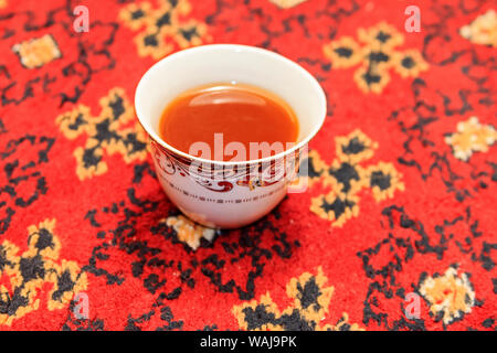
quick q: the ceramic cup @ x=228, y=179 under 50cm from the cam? Yep
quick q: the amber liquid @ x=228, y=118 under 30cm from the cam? Yep
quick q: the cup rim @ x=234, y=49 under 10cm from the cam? Nope
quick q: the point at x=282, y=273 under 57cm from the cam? Yep
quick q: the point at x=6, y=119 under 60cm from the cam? Yep
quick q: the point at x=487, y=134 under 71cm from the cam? Yep
